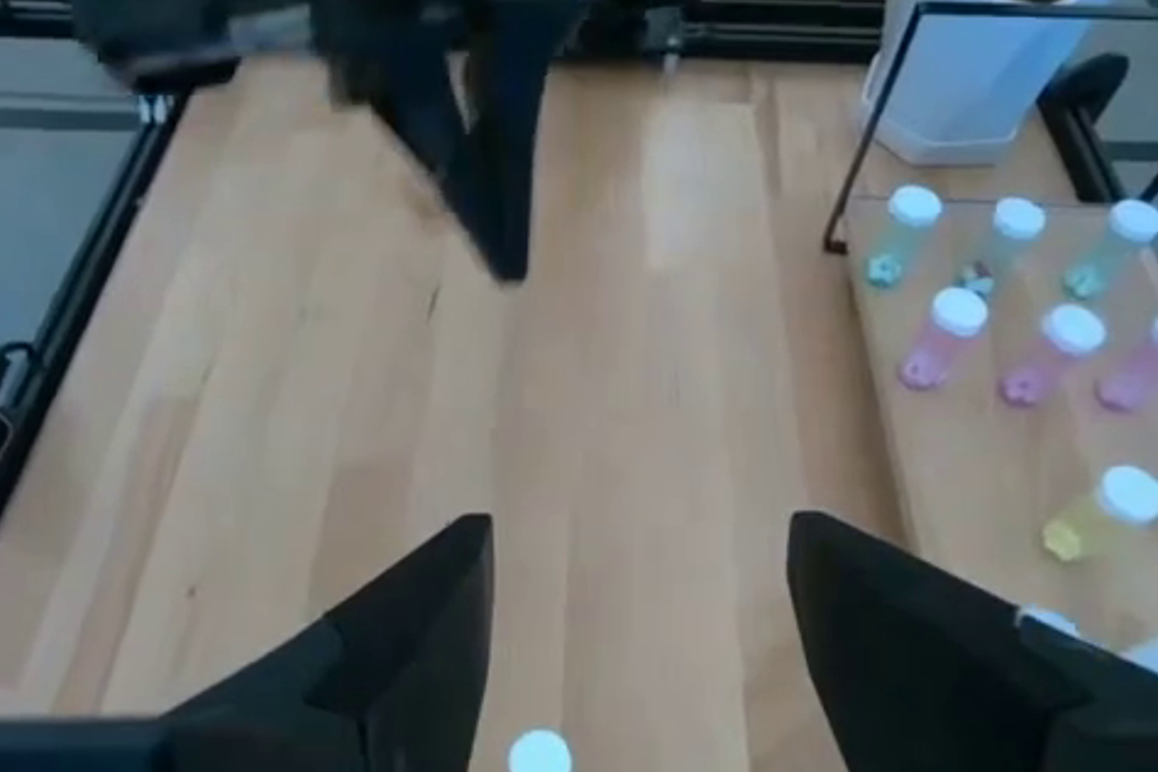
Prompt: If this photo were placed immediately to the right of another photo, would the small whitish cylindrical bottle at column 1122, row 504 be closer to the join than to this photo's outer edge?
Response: no

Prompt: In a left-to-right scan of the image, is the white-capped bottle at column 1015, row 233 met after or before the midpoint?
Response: after

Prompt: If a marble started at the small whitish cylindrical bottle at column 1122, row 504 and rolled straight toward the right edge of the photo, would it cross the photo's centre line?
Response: no

